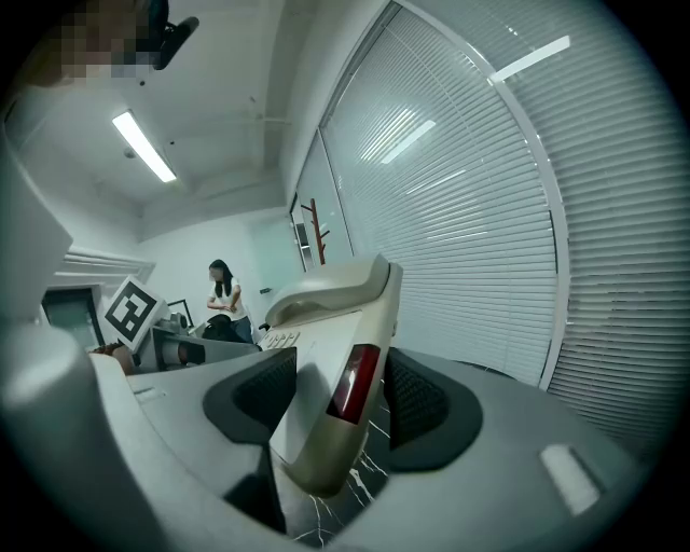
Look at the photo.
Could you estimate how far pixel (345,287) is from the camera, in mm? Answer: 105 millimetres
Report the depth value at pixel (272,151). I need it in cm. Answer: 236.5 centimetres
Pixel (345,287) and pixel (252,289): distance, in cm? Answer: 308.2 centimetres
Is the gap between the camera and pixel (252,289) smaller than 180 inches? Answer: yep
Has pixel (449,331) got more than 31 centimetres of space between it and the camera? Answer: yep
